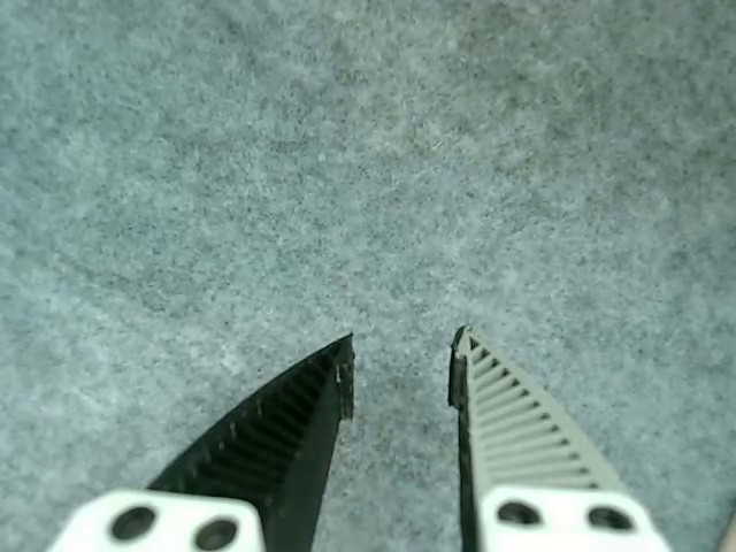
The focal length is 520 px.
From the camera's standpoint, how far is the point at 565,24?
147 millimetres

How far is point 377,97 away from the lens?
0.466 feet

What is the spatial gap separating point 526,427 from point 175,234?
99 mm

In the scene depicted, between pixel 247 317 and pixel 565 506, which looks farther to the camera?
pixel 247 317

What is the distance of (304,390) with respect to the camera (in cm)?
10.9

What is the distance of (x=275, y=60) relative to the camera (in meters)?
0.139

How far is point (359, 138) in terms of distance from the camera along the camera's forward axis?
0.465 feet

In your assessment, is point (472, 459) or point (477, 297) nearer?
point (472, 459)

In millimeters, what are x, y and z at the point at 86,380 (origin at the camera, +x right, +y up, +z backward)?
(-72, -28, -136)

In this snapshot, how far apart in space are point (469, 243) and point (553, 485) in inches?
3.17

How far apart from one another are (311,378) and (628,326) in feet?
0.315

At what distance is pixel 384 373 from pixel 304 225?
0.046m

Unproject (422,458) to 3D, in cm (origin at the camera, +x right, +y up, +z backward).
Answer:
(1.6, -5.2, -14.5)

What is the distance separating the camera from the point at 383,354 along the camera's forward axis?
14.4cm

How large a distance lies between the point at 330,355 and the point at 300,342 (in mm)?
24

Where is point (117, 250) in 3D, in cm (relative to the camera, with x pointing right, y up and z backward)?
(-6.4, 0.6, -13.6)

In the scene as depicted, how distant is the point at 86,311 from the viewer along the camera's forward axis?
0.444 ft

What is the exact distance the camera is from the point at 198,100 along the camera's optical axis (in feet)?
0.450

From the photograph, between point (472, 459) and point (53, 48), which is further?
point (53, 48)

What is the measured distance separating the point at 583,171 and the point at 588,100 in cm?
2.0

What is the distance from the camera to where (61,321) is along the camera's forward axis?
0.135 metres
